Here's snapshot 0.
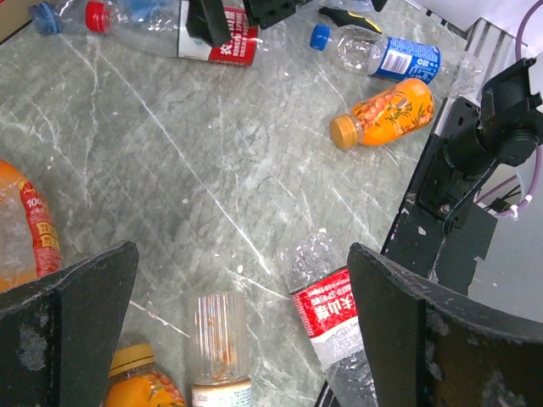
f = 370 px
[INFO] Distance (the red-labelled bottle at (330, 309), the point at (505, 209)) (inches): 12.4
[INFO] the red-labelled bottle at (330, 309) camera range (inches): 13.6
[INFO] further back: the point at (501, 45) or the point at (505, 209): point at (501, 45)
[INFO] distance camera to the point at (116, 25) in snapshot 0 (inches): 16.8
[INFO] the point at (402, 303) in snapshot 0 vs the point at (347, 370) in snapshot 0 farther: point at (347, 370) in snapshot 0
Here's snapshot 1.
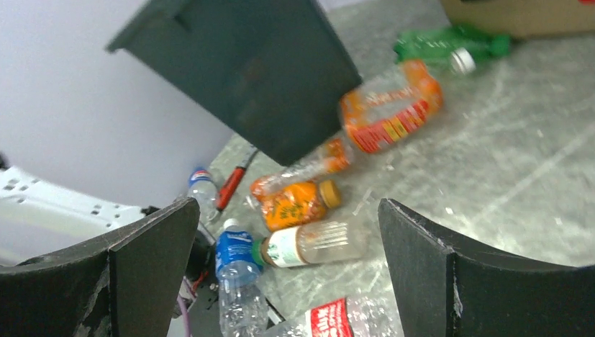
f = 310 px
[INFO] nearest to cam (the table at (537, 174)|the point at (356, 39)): table at (537, 174)
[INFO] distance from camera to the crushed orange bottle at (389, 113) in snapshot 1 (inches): 17.4
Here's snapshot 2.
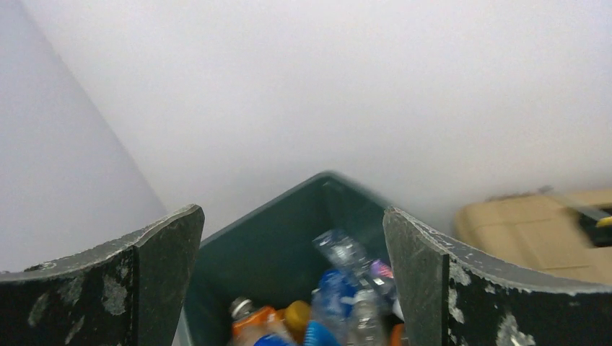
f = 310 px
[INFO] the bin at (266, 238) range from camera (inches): 18.0
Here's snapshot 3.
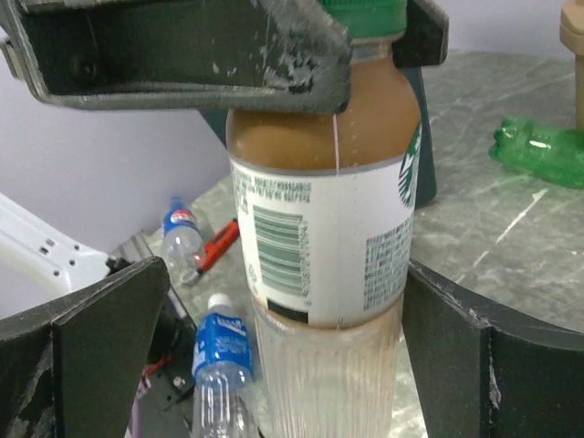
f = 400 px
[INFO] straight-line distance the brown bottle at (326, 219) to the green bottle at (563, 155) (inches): 18.4
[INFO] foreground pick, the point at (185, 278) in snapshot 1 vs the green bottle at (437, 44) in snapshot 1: green bottle at (437, 44) in snapshot 1
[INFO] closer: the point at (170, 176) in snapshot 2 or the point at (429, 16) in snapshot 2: point at (429, 16) in snapshot 2
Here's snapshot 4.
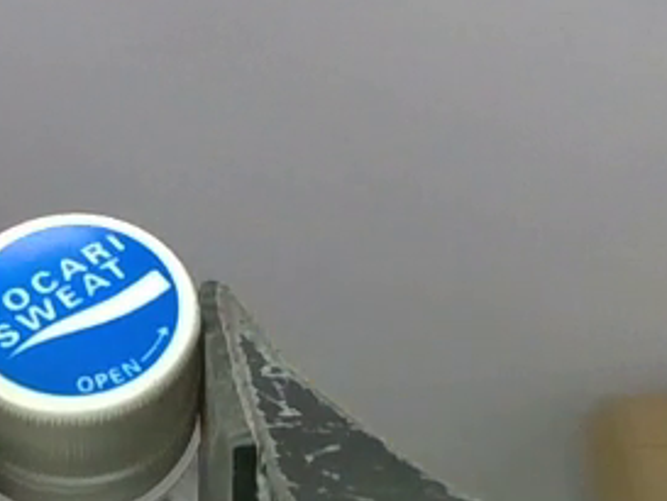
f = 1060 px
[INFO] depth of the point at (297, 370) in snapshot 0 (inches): 14.6
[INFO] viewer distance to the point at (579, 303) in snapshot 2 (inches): 1.8
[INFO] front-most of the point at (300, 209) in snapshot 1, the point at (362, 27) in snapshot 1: point at (300, 209) in snapshot 1
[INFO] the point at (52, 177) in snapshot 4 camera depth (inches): 28.1
